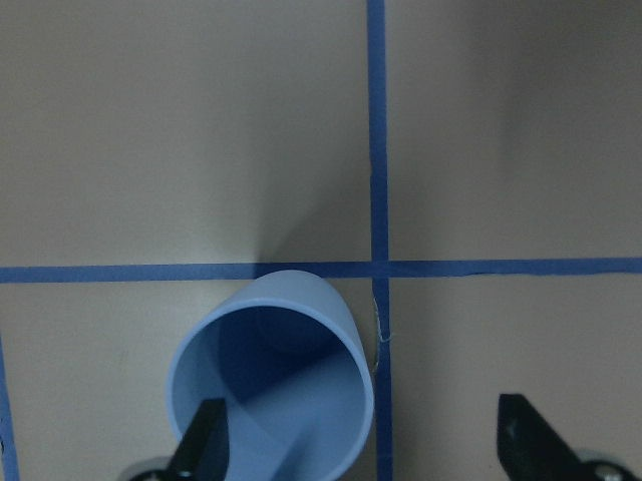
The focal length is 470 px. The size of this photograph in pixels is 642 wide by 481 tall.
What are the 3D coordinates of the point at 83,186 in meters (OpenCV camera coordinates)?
(-0.140, -0.033, 0.272)

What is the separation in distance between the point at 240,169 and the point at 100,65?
0.318ft

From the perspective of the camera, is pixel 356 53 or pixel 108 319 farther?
pixel 108 319

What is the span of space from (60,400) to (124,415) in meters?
0.042

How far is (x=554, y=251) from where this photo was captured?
267 millimetres

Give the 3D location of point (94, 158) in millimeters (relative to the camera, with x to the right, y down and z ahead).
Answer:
(-132, -49, 269)

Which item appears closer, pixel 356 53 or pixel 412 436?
pixel 356 53

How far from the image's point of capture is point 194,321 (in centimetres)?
28.2

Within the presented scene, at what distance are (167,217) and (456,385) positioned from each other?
0.655ft

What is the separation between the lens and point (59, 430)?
0.296m

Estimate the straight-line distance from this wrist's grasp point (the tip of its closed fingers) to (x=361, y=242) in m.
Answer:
0.124

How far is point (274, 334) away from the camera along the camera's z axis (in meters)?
0.275

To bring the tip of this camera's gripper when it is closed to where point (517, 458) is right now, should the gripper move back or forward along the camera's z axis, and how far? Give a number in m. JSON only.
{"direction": "back", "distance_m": 0.029}

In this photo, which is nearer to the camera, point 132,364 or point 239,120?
point 239,120

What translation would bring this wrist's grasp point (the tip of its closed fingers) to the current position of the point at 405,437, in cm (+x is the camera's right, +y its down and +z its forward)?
(3.8, 6.3, 12.7)

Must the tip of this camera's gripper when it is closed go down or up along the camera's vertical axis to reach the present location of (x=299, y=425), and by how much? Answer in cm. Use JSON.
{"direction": "down", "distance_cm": 2.7}

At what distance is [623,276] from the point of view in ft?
0.880

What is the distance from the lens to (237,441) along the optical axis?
0.197 metres

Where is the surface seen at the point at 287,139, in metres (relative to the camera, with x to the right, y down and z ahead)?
(-0.021, -0.058, 0.263)

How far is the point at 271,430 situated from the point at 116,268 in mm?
139

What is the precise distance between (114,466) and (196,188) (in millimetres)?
188

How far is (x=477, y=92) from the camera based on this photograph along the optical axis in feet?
0.838

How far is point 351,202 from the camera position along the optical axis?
26.7 cm

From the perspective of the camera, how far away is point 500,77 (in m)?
0.254

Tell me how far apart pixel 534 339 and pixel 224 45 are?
24.5 centimetres
